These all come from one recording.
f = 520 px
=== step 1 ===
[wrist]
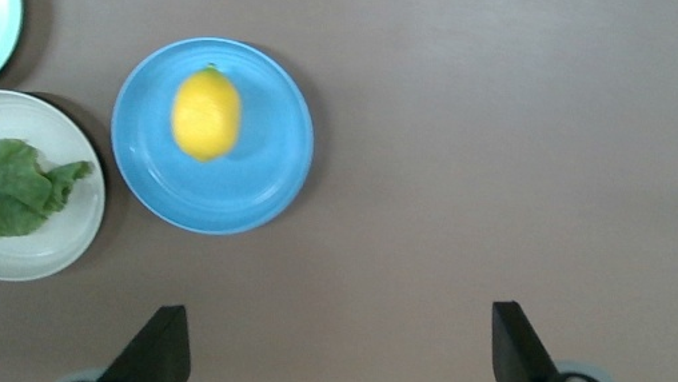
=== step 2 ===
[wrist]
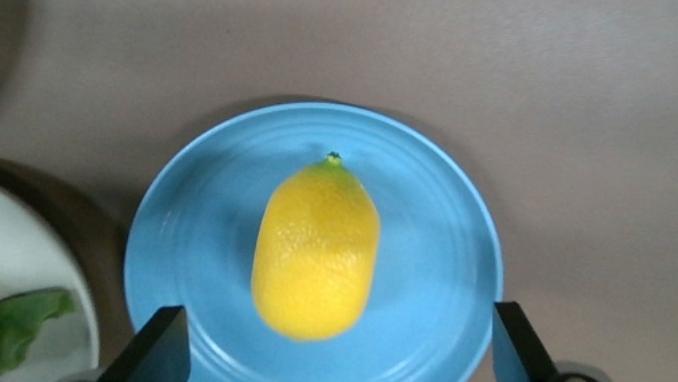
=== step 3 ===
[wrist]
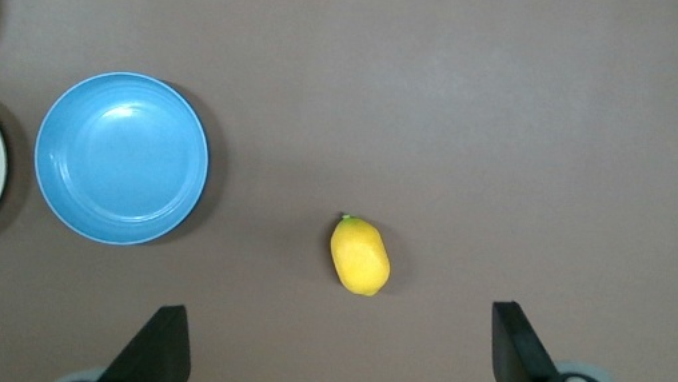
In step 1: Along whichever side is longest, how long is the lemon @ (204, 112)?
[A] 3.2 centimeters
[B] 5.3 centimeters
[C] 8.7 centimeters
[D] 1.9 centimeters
C
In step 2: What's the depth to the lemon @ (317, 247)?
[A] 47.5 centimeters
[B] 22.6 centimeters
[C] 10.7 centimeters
B
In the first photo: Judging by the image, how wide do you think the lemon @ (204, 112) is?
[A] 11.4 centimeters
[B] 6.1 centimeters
B
